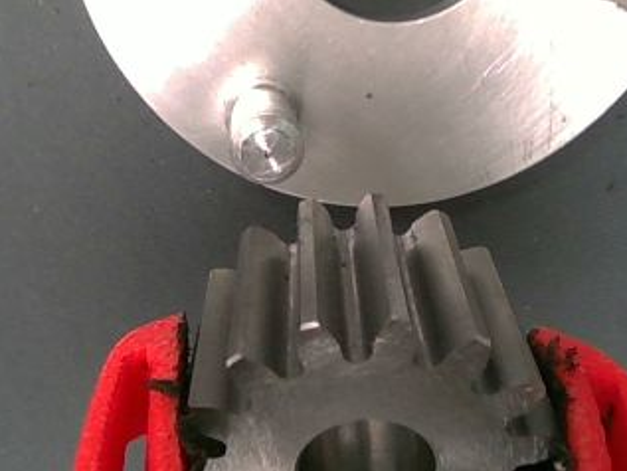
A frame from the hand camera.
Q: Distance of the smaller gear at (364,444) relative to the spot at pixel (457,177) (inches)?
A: about 4.1 in
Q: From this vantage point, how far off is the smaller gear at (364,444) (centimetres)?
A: about 9.5 cm
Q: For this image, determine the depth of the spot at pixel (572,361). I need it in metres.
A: about 0.084 m
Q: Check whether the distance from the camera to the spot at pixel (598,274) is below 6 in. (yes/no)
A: no
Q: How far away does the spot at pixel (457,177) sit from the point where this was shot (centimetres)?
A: about 18.6 cm
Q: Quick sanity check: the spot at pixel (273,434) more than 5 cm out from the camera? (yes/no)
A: yes
